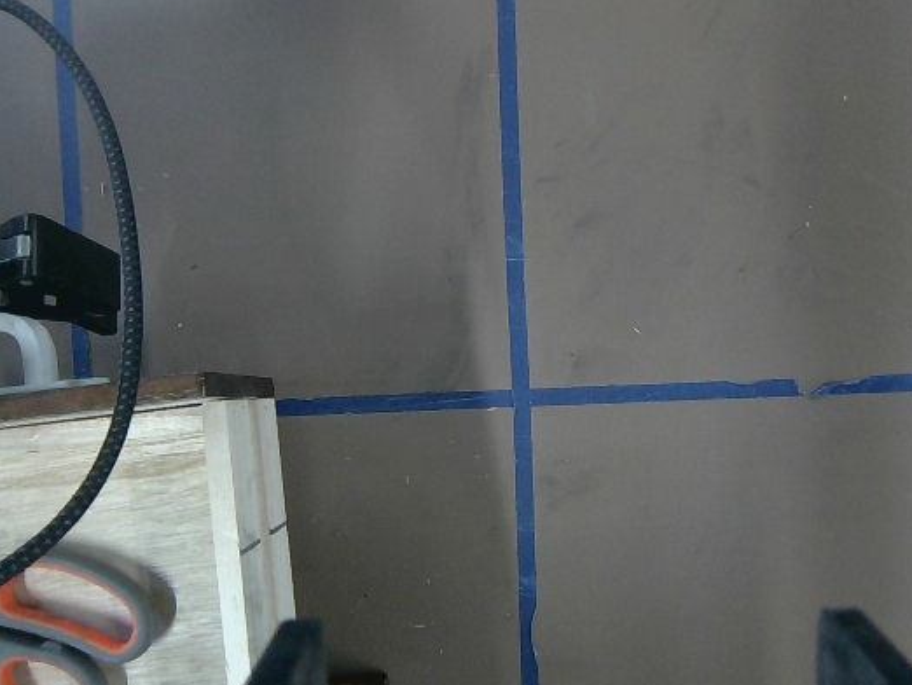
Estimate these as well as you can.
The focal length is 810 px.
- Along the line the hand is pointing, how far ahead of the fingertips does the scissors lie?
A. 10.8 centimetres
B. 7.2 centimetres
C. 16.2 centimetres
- C. 16.2 centimetres
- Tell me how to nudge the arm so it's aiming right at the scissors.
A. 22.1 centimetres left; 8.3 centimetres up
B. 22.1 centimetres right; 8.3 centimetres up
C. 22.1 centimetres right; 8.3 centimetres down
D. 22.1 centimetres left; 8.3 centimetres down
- D. 22.1 centimetres left; 8.3 centimetres down
